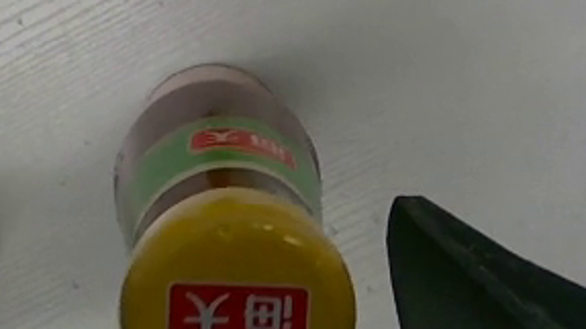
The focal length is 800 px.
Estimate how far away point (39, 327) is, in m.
0.298
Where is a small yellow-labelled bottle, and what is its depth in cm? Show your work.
Position in the image: (237, 291)
Endpoints: (127, 275), (320, 221)
Span in the image = √((320 − 127)² + (275 − 221)²) = 200 px
True span ≈ 2.8 cm
Depth = focal length × true span ÷ span in the image = 800 × 2.8 ÷ 200 = 11.2 cm
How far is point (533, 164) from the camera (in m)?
0.297
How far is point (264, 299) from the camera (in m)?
0.107
